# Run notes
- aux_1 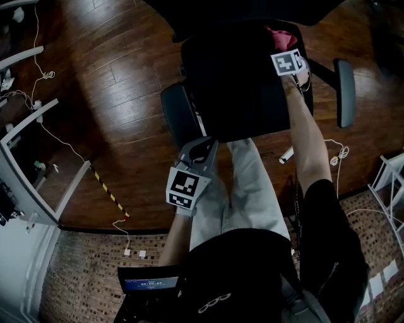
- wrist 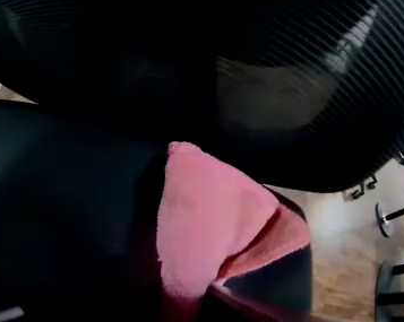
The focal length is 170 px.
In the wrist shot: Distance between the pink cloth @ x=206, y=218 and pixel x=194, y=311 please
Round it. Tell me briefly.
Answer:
I'd say 6 cm.
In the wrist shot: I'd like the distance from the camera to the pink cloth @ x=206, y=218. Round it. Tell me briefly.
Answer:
About 10 cm.
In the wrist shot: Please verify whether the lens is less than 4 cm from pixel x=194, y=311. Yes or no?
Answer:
No
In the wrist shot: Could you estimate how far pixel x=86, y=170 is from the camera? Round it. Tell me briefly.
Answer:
12 cm or so.
